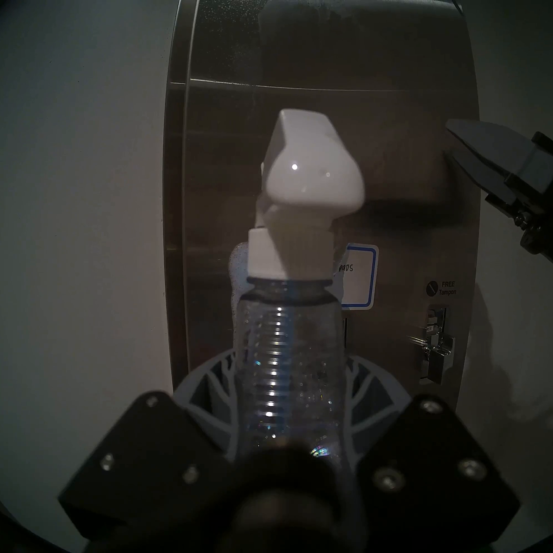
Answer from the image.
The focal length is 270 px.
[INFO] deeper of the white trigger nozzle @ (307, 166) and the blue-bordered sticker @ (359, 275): blue-bordered sticker
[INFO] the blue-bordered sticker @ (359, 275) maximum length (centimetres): 5.9
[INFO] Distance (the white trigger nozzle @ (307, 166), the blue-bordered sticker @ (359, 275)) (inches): 6.7
